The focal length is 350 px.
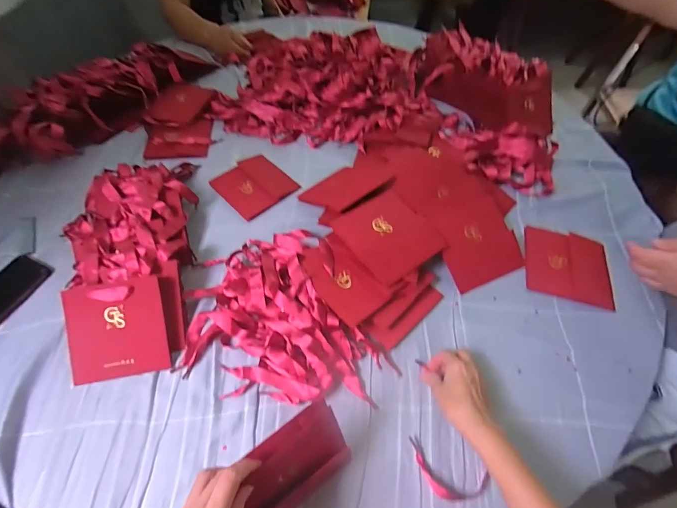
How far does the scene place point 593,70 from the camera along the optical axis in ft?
7.36

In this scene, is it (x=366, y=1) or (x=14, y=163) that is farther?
(x=366, y=1)

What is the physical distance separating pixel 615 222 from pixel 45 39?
135.7cm

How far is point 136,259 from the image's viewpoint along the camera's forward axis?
52.7cm

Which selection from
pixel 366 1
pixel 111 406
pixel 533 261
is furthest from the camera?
pixel 366 1

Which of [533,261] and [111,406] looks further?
[533,261]

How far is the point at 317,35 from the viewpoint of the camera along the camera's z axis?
88.6 cm

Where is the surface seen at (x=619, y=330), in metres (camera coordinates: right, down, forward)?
(0.435, 0.119, 0.586)

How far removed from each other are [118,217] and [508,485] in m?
0.65

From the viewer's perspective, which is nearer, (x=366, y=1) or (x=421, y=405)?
(x=421, y=405)

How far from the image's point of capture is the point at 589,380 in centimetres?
54.0

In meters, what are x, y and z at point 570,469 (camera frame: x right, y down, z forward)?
(0.293, 0.273, 0.475)

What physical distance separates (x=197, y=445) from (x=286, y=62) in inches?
34.22

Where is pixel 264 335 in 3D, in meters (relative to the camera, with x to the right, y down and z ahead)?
(-0.114, 0.123, 0.531)

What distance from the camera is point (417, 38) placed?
43.83 inches

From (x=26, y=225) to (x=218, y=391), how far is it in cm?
50.3

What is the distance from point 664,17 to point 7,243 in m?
1.19

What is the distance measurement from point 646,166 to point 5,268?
186.1 centimetres

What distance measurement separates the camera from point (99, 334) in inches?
19.41

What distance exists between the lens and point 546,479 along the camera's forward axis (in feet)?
1.55

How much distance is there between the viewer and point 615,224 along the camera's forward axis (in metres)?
0.71

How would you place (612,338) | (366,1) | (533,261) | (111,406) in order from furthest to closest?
(366,1)
(533,261)
(612,338)
(111,406)

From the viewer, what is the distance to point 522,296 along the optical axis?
0.61 metres
